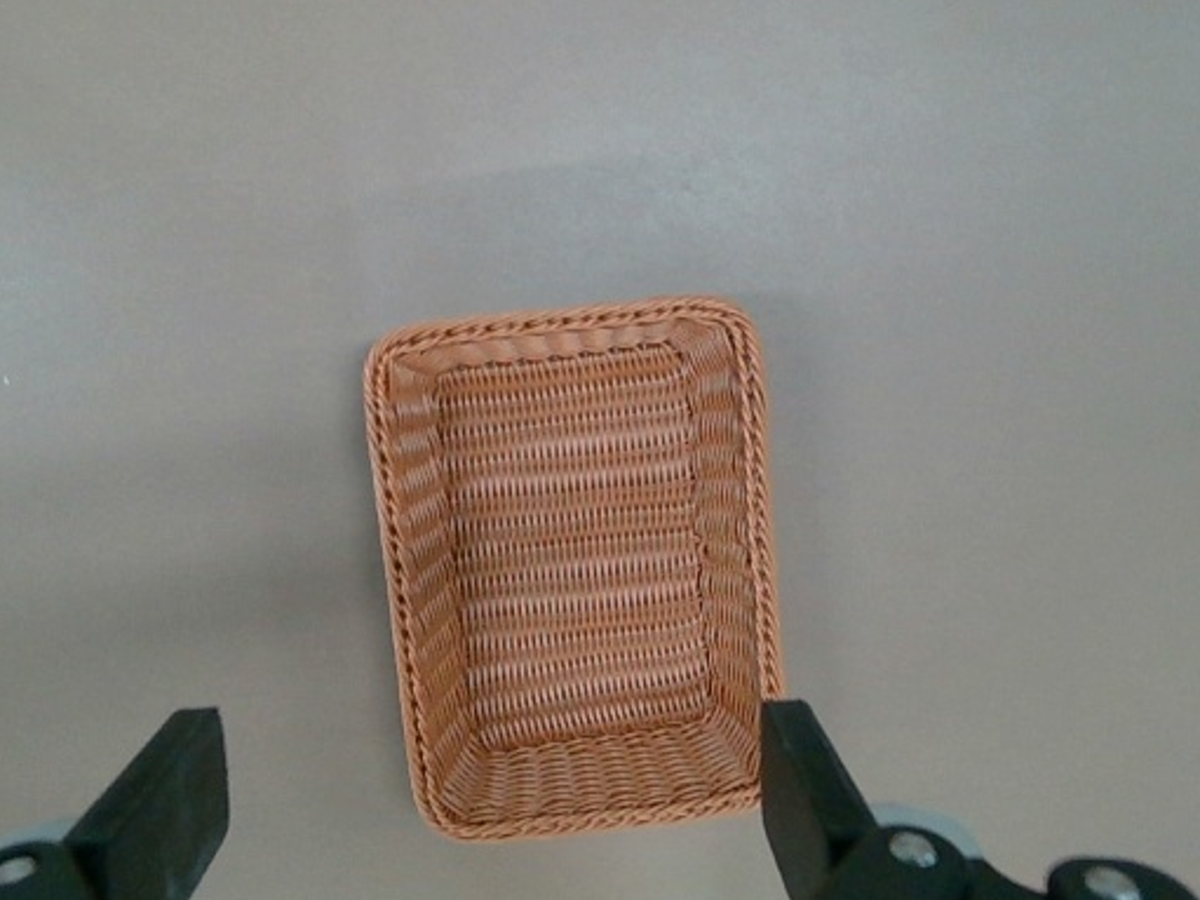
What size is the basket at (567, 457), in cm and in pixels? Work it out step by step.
Physical span ≈ 32.6 cm
Opposite edges: (556, 314), (608, 826)
Span in the image = √((608 − 556)² + (826 − 314)²) = 515 px
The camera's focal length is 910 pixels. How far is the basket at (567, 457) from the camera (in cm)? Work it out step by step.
Distance = focal length × physical span / span in the image = 910 × 32.6 / 515 = 57.6 cm
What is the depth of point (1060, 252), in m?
0.614
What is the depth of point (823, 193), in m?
0.607
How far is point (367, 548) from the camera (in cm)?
63.1
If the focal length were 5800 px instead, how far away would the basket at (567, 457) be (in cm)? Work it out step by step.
Distance = focal length × physical span / span in the image = 5800 × 32.6 / 515 = 367.1 cm
